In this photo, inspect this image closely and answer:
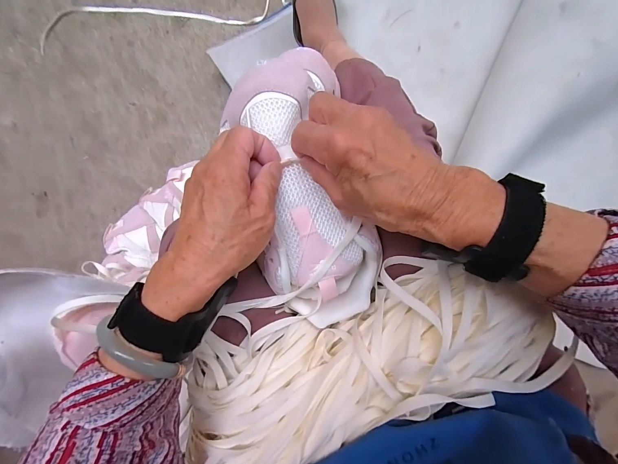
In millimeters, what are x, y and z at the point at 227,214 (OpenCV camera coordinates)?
(-54, -11, 190)

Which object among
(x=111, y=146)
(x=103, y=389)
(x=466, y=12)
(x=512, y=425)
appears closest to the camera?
(x=103, y=389)

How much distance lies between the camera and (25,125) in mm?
713

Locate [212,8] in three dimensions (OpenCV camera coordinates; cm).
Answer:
(-20.7, -48.1, 62.7)

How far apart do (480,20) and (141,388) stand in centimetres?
77.8

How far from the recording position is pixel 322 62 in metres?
0.286

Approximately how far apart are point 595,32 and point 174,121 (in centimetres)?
82.0

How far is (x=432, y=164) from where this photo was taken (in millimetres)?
183

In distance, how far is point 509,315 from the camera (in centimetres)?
22.0

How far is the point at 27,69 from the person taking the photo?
706mm

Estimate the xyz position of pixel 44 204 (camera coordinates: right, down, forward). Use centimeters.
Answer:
(-64.8, -6.7, 71.5)

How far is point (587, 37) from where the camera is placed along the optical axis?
50.1 centimetres

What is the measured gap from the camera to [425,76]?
0.597m

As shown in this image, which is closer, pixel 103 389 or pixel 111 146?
pixel 103 389

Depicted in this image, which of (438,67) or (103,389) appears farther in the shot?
(438,67)

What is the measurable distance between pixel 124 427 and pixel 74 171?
2.439 ft

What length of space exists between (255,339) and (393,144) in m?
0.203

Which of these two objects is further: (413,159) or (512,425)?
(512,425)

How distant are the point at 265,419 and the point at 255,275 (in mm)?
122

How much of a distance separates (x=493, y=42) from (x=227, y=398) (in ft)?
2.402

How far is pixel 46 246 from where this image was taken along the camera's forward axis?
701 millimetres

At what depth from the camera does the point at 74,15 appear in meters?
0.669

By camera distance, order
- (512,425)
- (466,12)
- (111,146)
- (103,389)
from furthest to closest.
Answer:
(111,146)
(466,12)
(512,425)
(103,389)
